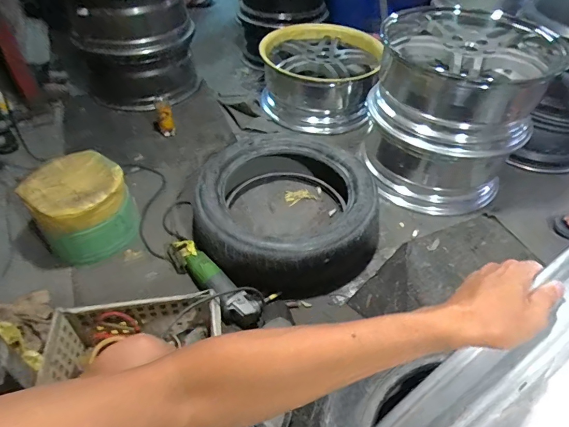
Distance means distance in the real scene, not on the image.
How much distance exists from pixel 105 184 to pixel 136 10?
31.95 inches

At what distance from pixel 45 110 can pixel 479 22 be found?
1597 millimetres

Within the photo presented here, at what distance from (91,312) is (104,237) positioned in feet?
0.964

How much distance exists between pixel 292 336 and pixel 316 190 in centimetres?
95.9

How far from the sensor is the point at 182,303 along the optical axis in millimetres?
846

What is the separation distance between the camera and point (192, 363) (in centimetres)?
31.9

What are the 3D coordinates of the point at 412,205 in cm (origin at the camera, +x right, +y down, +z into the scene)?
(42.7, -2.5, 129.6)

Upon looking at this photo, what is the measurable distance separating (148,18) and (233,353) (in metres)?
1.556

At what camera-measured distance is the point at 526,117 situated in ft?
3.475

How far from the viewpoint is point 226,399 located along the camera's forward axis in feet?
1.022

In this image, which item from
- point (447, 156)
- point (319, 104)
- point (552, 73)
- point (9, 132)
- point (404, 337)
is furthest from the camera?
point (319, 104)

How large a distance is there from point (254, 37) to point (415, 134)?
1.304 m

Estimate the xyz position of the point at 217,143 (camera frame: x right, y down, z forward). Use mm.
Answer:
(-278, -293, 1620)

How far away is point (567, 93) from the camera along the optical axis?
1230 mm

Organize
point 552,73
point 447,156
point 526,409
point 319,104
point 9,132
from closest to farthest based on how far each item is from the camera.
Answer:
point 526,409 → point 552,73 → point 447,156 → point 9,132 → point 319,104

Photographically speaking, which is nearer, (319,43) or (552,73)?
(552,73)

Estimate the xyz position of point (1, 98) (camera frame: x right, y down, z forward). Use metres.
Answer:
(-1.022, -0.415, 1.403)

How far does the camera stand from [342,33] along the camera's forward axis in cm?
178.3

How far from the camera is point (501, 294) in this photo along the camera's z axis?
13.52 inches

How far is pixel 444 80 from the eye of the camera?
1.009 metres

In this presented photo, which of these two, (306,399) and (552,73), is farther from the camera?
(552,73)

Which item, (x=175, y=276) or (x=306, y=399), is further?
(x=175, y=276)

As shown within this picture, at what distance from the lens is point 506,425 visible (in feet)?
1.172
